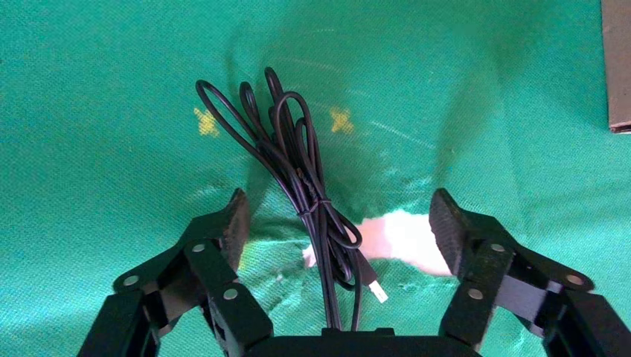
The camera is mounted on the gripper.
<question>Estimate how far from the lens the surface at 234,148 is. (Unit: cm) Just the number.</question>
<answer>16.4</answer>
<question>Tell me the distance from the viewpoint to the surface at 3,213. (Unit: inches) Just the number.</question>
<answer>5.9</answer>
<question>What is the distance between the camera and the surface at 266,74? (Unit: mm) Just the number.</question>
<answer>161</answer>
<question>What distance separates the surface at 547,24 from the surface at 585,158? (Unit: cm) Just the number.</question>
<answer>8.2</answer>
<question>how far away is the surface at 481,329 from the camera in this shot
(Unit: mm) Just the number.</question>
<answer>72</answer>
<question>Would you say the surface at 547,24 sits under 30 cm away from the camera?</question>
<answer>Yes</answer>
